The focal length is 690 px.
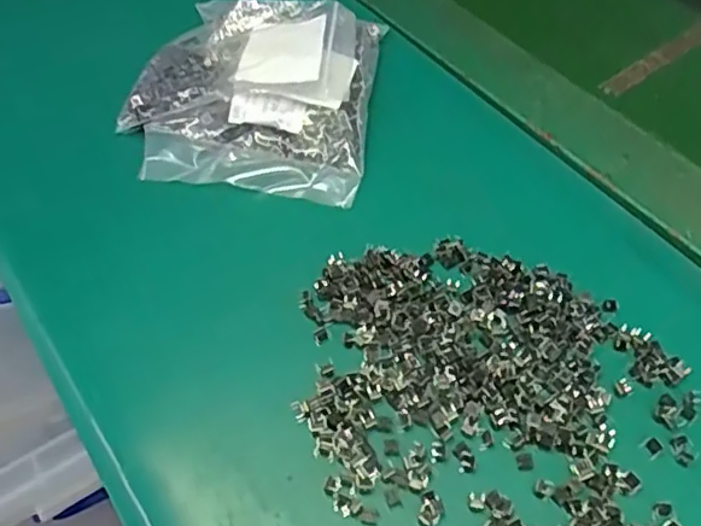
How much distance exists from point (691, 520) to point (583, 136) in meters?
0.23

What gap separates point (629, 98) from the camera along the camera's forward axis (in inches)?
18.04

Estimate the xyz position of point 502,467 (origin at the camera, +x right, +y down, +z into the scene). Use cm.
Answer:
(6.6, 8.9, 30.0)

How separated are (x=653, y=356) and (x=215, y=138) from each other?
270 mm

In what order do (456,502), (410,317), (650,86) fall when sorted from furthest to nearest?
1. (650,86)
2. (410,317)
3. (456,502)

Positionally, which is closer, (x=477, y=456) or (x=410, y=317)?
(x=477, y=456)

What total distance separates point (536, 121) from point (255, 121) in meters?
0.17

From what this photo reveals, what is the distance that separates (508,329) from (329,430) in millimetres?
100

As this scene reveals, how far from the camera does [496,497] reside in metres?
0.29

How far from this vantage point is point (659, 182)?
1.294 feet

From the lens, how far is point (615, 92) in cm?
46.1

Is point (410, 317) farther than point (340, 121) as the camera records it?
No

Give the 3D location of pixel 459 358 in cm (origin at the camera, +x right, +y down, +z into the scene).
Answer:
(5.1, 4.5, 32.7)

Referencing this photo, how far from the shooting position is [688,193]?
39.1 centimetres

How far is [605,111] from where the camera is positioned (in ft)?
1.39

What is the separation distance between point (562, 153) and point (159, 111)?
0.806ft

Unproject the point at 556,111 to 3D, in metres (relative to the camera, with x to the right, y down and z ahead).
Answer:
(0.129, -0.095, 0.432)

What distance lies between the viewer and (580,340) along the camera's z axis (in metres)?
0.33

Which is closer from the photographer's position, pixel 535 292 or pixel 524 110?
pixel 535 292

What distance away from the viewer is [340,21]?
44.8cm

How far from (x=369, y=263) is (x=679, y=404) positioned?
0.16 m

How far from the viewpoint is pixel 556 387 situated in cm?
31.8

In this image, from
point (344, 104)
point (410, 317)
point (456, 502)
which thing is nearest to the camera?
point (456, 502)
